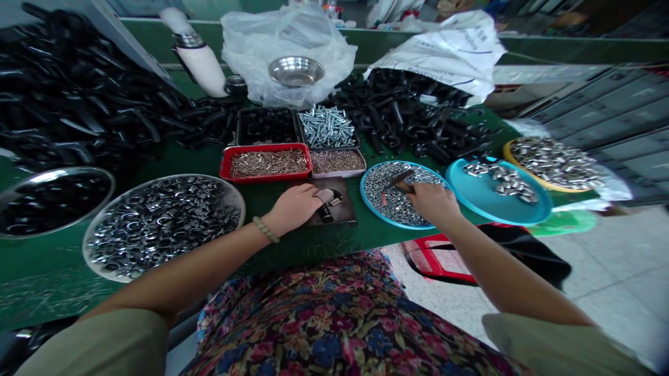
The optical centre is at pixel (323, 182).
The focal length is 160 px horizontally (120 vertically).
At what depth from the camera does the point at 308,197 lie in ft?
0.94

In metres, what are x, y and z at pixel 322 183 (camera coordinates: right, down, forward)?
(-0.003, 0.003, 0.416)

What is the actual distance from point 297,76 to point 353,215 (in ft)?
2.29

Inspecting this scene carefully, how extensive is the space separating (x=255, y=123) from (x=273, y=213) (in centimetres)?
38.5

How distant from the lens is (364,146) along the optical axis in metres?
0.52

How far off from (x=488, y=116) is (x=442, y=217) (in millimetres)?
770

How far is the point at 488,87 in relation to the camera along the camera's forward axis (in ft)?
1.90

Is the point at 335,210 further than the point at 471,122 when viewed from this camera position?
No

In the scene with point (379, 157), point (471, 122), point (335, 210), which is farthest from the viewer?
point (471, 122)

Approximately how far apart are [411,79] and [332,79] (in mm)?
338

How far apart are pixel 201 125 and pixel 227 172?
246mm

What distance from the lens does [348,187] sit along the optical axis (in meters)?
0.43

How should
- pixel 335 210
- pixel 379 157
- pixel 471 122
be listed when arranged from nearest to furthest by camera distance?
pixel 335 210
pixel 379 157
pixel 471 122

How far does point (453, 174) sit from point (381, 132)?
28.5cm

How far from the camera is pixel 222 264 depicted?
0.23 meters

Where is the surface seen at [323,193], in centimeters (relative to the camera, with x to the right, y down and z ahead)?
(0.0, 2.6, 29.9)

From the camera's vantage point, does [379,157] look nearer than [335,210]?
No

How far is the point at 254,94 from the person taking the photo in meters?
0.53

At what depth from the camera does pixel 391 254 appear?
1.10 meters

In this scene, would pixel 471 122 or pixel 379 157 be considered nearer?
pixel 379 157

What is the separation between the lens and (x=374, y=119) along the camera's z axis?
0.51 meters

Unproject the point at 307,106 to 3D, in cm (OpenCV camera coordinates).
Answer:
(-5.5, -35.9, 56.4)

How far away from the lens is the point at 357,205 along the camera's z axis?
16.30 inches
